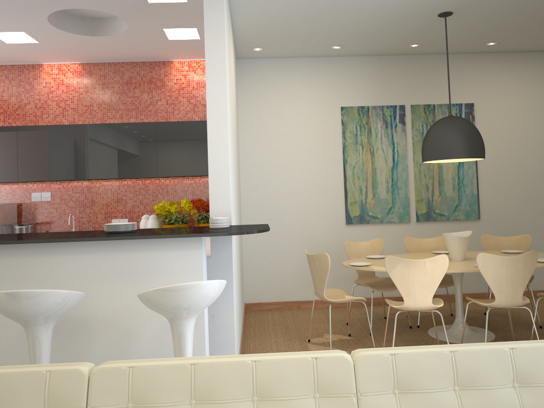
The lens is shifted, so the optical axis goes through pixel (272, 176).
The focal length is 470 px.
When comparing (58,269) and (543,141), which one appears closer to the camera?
(58,269)

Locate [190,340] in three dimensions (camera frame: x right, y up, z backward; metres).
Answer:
(-0.42, -0.85, -2.41)

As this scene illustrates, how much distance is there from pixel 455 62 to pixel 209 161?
4.13 m

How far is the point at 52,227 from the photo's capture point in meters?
5.83

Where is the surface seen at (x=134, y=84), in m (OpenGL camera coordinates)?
(-1.74, 1.16, -5.95)

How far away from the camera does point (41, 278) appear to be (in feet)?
9.07

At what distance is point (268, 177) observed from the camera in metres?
5.96

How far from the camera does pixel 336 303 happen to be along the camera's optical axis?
5.90 m

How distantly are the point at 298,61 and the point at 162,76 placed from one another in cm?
174

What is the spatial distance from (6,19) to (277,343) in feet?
13.3

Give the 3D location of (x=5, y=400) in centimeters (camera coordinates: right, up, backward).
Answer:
(-77, -65, -135)

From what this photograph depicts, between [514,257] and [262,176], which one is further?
[262,176]

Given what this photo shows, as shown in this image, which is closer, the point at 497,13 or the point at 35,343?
the point at 35,343

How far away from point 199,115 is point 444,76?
3.20 meters

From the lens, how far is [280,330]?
4968 mm

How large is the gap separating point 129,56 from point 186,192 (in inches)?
71.1

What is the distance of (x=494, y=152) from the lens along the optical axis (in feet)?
19.9

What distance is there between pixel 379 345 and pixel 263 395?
10.8 ft

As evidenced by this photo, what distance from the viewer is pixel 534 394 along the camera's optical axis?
1.39m

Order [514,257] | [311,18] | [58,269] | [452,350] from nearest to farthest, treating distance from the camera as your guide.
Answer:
[452,350], [58,269], [514,257], [311,18]

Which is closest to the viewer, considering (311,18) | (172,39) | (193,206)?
(311,18)

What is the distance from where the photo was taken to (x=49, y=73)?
5914mm

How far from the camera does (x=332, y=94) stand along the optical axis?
6034 mm
